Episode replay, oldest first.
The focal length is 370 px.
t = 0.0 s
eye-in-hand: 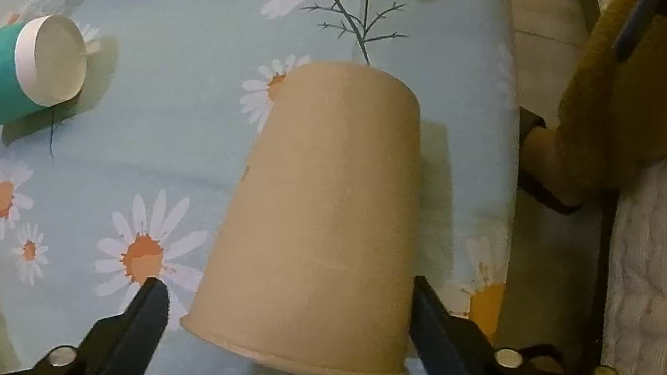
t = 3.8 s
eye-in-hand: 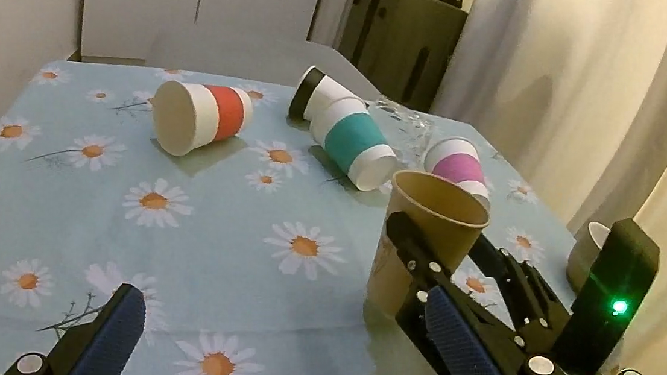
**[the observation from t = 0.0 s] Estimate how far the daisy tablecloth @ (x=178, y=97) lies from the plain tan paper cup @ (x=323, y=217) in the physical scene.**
0.123 metres.

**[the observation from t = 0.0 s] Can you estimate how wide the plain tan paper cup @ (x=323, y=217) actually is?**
0.053 metres.

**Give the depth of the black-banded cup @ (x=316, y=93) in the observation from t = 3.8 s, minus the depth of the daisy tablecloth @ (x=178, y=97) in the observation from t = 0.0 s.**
0.272 metres.

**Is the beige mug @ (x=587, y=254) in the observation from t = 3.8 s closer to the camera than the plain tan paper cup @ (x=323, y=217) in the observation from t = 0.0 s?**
Nope.

